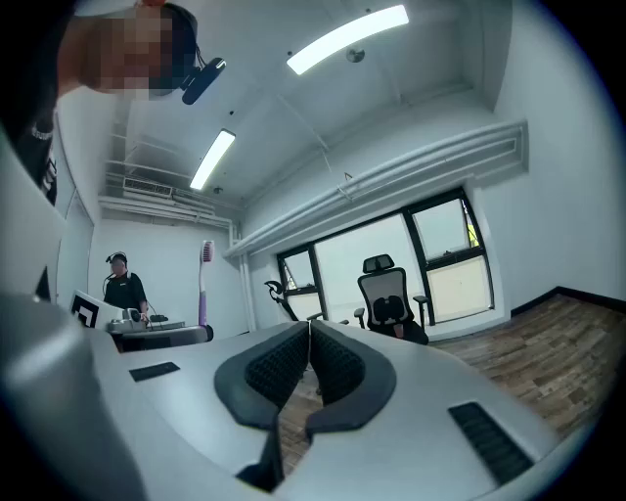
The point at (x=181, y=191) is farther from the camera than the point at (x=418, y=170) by 0.85 m.
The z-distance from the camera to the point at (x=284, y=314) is 2.91 m.
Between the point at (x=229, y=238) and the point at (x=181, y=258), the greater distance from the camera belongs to the point at (x=229, y=238).
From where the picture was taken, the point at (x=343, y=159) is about 2.08 m away.
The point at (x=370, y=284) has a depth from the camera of 1.58 m.
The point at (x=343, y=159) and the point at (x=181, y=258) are 3.44 m apart.
